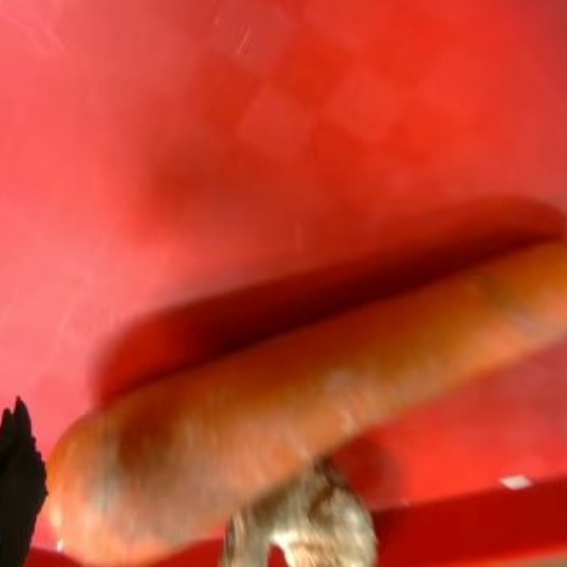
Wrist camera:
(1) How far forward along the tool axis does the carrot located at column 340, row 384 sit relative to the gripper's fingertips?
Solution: 1.8 cm
